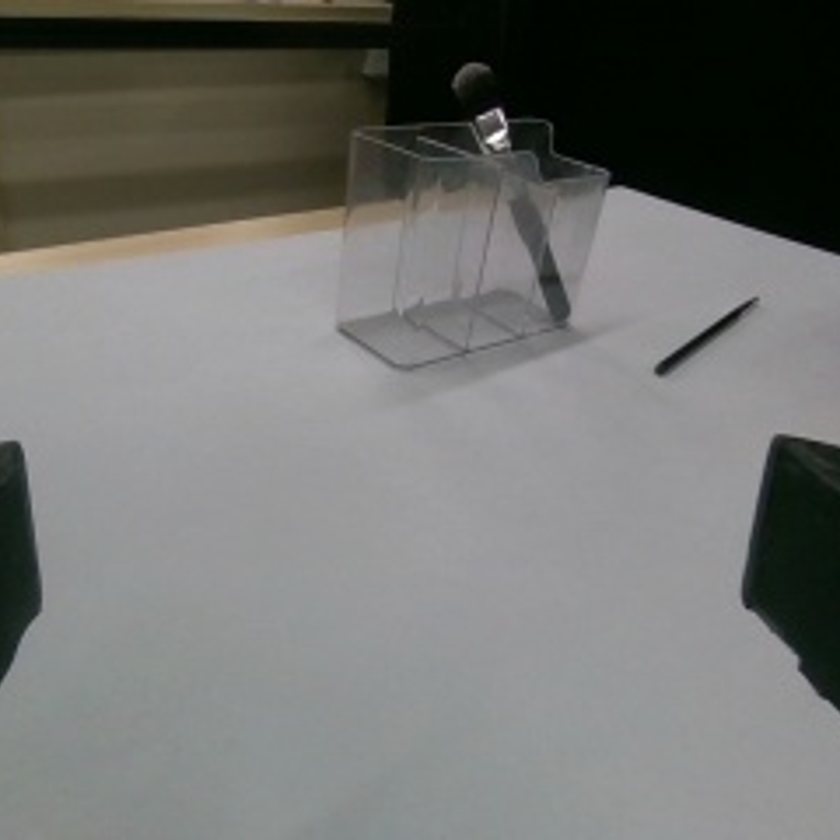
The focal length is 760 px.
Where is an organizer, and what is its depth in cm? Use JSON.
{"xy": [470, 222], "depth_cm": 34.2}
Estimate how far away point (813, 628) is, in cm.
8.1
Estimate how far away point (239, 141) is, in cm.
163.2
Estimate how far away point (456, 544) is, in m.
0.261
